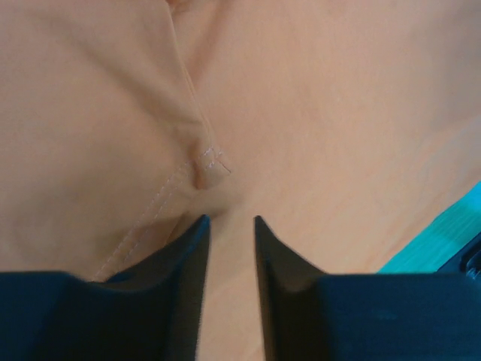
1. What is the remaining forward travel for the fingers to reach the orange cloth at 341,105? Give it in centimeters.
7.1 centimeters.
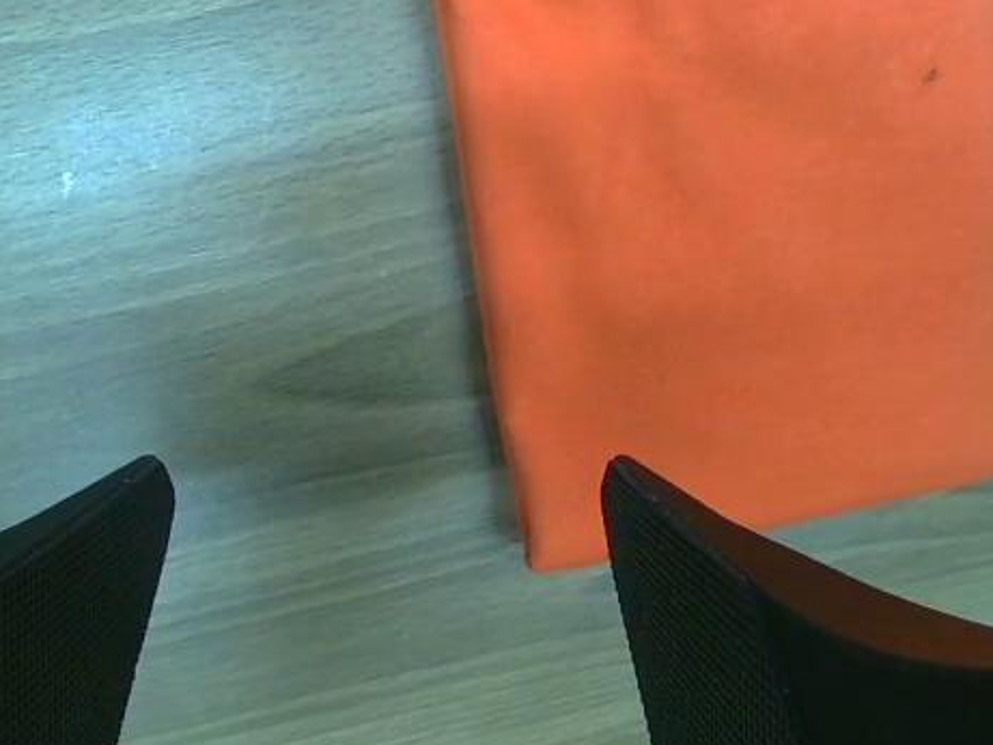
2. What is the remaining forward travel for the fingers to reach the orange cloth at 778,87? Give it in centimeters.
8.2 centimeters.
